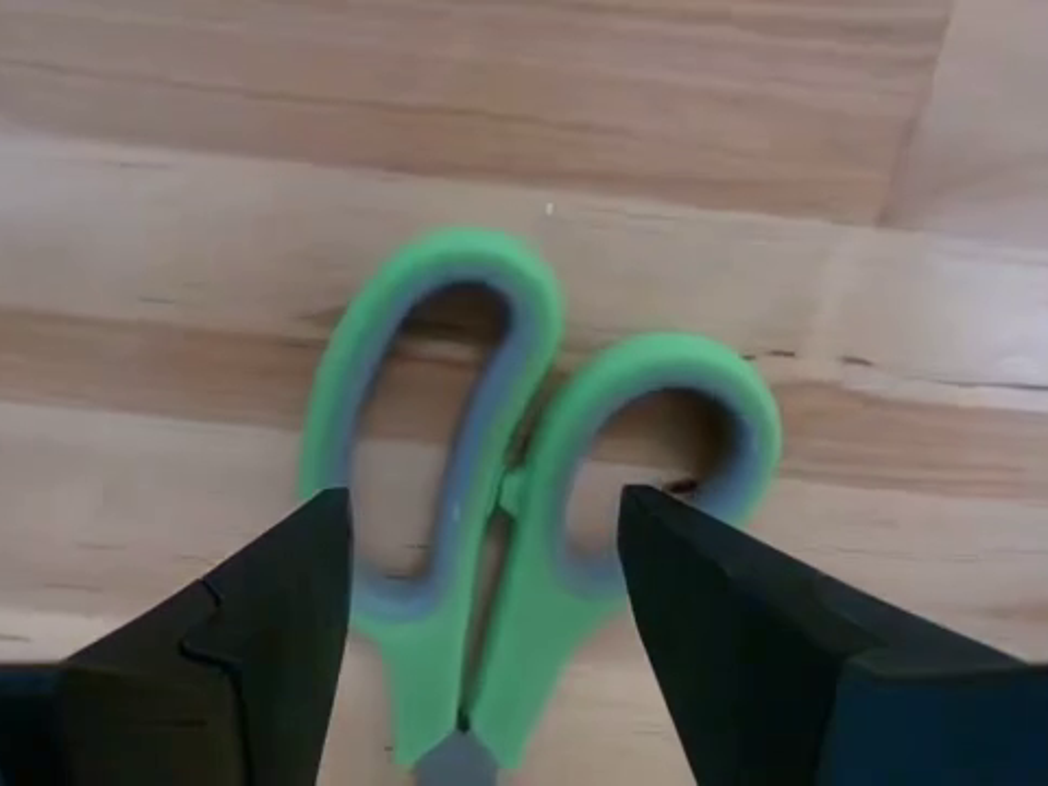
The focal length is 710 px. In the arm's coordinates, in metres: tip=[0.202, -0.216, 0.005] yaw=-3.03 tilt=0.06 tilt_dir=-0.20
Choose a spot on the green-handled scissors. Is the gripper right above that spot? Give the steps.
Green-handled scissors: at (505, 468)
Going straight down, the gripper lands at: (497, 479)
Gap right in the image: about 0.001 m
Gap up in the image: about 0.002 m
Image right, in the arm's axes = (cos(yaw), sin(yaw)) = (cos(-3.03), sin(-3.03)) = (-0.994, -0.111)
Image up, in the arm's axes = (-sin(yaw), cos(yaw)) = (0.111, -0.994)
Move = gap right * image right + gap up * image up = 0.001 * (-0.994, -0.111) + 0.002 * (0.111, -0.994) = (-0.001, -0.002) m
Goal = tip + move = (0.202, -0.216) + (-0.001, -0.002) = (0.201, -0.218) m
Distance to move = sqrt((-0.001)^2 + (-0.002)^2) = 0.002 m
Lined up (within 0.02 m)? 0.002 < 0.02, so yes
